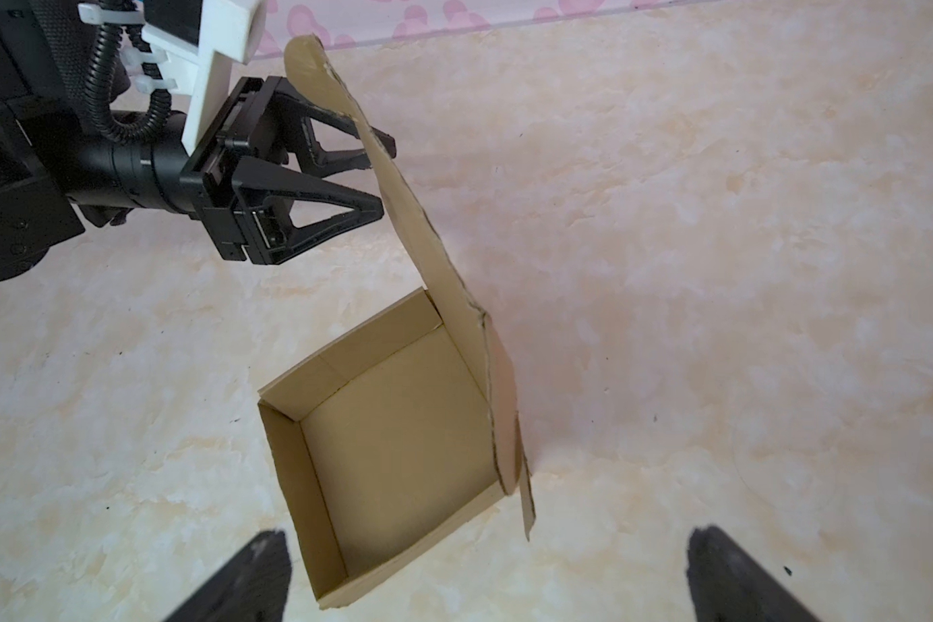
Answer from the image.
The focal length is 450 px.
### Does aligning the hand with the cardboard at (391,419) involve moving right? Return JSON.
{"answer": false}

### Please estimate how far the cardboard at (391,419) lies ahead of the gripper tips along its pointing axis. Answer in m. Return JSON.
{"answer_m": 0.233}

